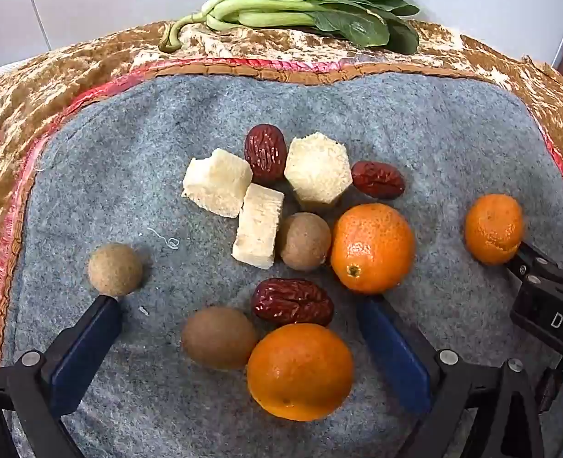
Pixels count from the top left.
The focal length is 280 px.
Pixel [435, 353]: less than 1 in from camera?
No.

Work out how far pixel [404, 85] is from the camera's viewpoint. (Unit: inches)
~6.1 in.

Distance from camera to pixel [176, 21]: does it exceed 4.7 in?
Yes.

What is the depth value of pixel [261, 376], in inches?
~2.9 in.

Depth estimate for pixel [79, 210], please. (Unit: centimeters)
~10.8 cm.

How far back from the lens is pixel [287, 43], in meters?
~0.203 m.

